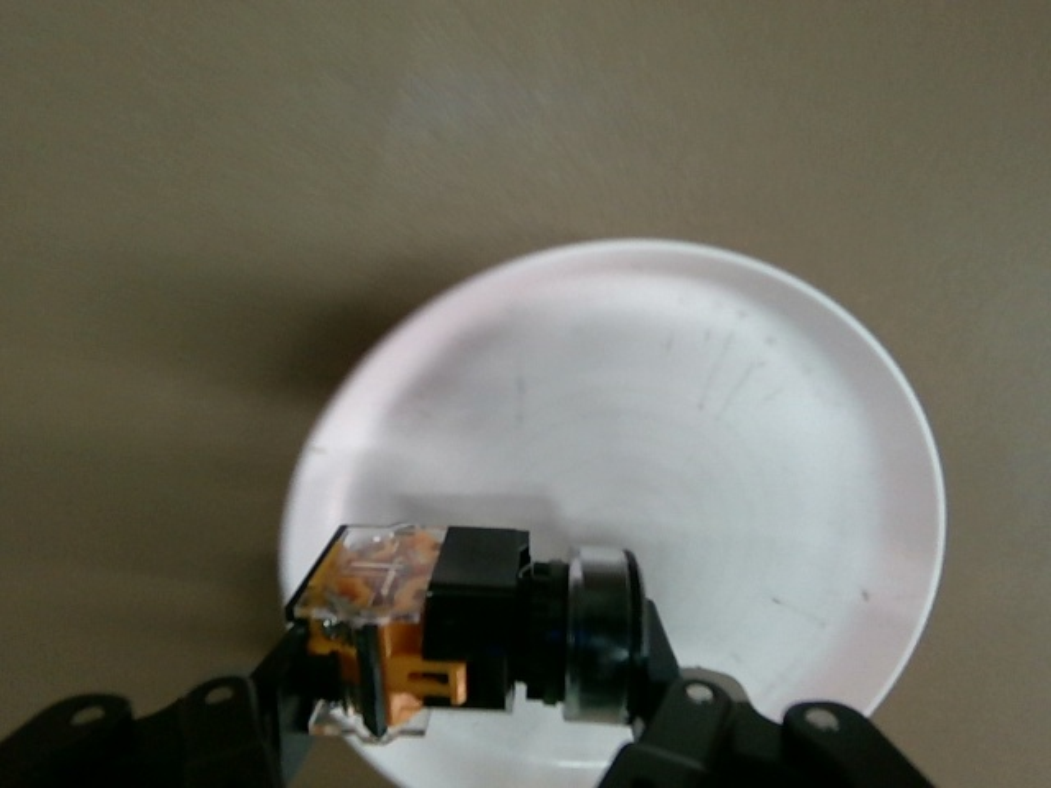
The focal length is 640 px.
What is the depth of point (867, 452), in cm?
18.5
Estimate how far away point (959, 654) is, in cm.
21.5
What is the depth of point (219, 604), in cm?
19.1
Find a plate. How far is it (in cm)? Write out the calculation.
Location: (665, 401)
Opposite edges: (345, 381), (943, 534)
Apparent span = √((943 − 345)² + (534 − 381)²) = 617 px
Physical span ≈ 17.1 cm
Distance from the camera = focal length × physical span / apparent span = 640 × 17.1 / 617 = 17.7 cm
